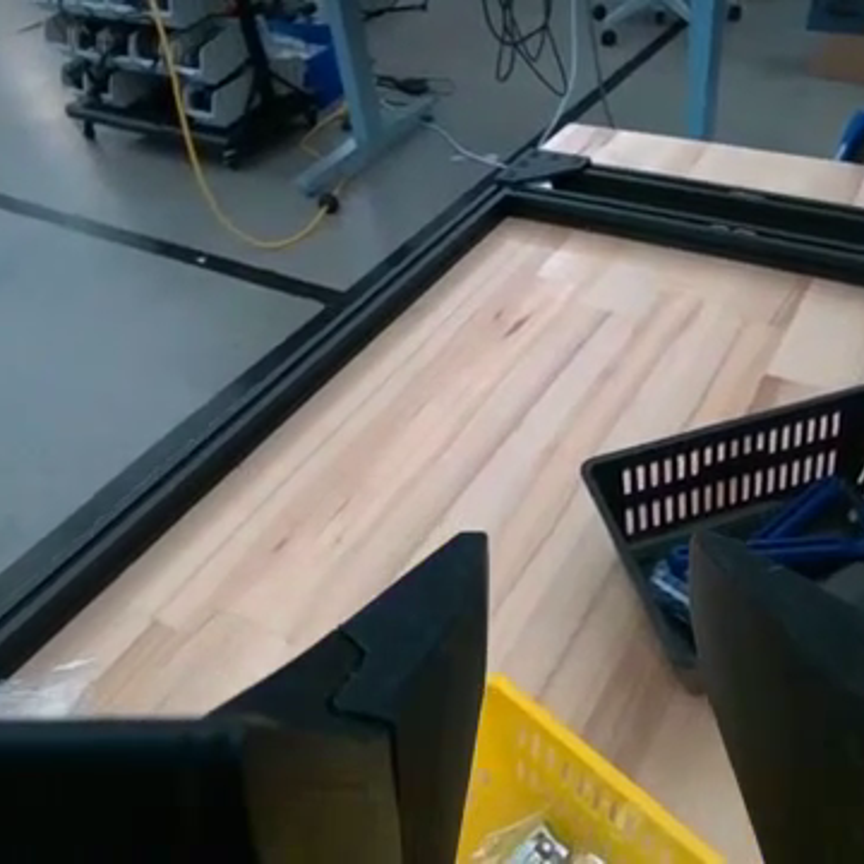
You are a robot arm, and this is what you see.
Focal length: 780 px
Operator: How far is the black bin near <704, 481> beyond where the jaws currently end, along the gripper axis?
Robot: 25.1 cm.
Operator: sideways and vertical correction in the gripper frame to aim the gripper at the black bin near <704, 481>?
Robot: 7.7 cm to the right, 9.2 cm down.
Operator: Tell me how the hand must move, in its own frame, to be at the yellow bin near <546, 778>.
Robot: 0.2 cm to the left, 15.1 cm down, 12.0 cm forward.
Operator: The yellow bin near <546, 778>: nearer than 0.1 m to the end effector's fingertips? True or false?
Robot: False.
